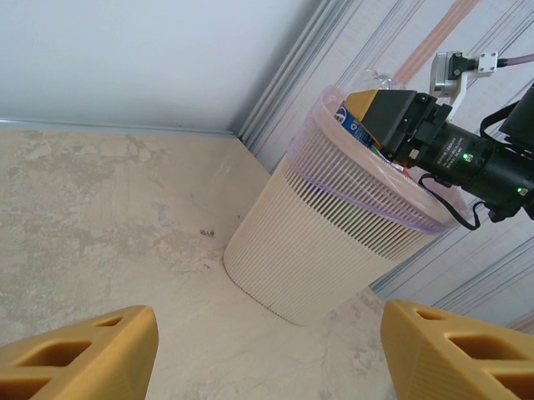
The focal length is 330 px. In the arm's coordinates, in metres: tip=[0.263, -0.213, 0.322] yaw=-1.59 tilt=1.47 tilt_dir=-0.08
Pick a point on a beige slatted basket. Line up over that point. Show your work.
Beige slatted basket: pixel (325, 251)
Going straight down, the gripper lands: below the image
Gap right in the image ≈ 0.186 m
Gap up in the image ≈ 0.278 m
Image right, in the arm's axes = (cos(yaw), sin(yaw)) = (cos(-1.59), sin(-1.59)) = (-0.019, -1.000)
Image up, in the arm's axes = (-sin(yaw), cos(yaw)) = (1.000, -0.019)
Move = gap right · image right + gap up · image up = 0.186 · (-0.019, -1.000) + 0.278 · (1.000, -0.019) = (0.274, -0.191) m
Target = tip + move = (0.263, -0.213) + (0.274, -0.191) = (0.537, -0.404) m
Length of the move = √(0.274² + (-0.191)²) = 0.334 m
Lined up before the move (within 0.02 m)? 0.334 ≥ 0.02, so no
